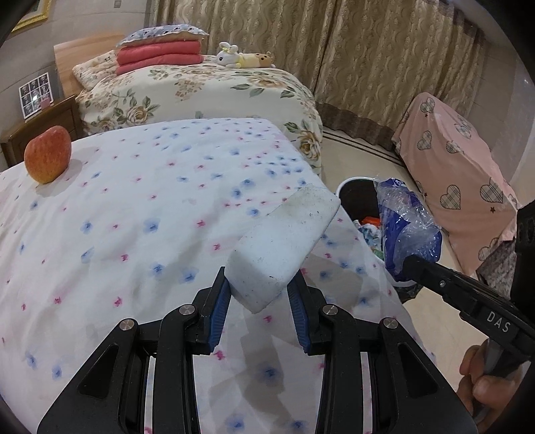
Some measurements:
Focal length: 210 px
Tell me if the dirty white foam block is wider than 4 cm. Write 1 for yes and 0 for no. 0
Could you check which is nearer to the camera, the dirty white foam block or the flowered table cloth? The dirty white foam block.
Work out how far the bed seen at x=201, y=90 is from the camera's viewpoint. 76.5 cm.
